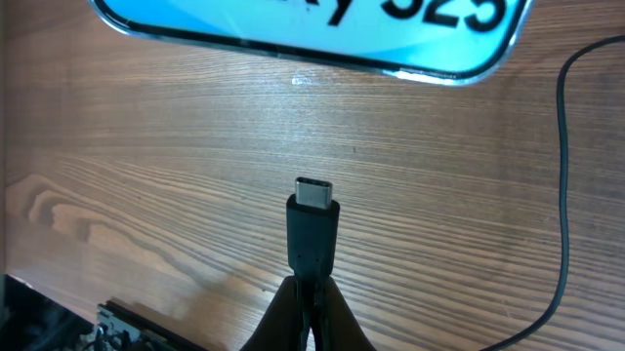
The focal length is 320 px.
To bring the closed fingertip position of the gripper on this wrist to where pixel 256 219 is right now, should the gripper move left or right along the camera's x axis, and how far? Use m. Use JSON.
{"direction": "left", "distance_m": 0.062}

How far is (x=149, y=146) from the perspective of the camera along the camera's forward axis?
46.2 centimetres

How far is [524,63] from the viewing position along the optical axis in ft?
0.81

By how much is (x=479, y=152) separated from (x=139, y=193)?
45.5 cm

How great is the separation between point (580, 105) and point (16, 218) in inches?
37.72

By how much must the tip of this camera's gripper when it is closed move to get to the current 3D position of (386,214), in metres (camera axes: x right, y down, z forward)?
(0.074, 0.004, 0.208)

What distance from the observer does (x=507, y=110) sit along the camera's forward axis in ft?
0.83

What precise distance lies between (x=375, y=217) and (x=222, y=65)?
0.859 ft

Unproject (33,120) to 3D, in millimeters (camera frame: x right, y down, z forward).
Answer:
(-550, -108, 626)

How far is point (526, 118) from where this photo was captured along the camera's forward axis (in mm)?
248

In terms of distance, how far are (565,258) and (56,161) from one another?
0.76 meters

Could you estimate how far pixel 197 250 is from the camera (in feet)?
1.39

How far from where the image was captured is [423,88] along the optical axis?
0.28m

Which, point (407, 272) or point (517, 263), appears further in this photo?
point (407, 272)

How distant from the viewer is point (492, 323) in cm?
26.4

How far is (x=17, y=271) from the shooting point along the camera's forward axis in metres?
0.69

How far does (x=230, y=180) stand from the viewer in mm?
392

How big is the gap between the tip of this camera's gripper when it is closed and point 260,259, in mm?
294

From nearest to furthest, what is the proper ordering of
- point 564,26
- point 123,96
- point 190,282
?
point 564,26 < point 190,282 < point 123,96

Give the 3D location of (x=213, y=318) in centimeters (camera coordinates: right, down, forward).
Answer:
(-12.6, 19.0, 41.5)

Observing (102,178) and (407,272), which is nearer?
(407,272)

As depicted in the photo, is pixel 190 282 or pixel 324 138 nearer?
pixel 324 138

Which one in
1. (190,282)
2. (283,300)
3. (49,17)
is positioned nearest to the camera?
(283,300)

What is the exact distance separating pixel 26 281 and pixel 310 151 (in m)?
0.73

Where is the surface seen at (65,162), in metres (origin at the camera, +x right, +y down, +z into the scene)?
(-0.445, -0.022, 0.574)

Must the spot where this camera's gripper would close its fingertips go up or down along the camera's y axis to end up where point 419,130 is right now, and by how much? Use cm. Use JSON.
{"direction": "up", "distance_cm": 7.5}

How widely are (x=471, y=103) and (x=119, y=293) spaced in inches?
22.37
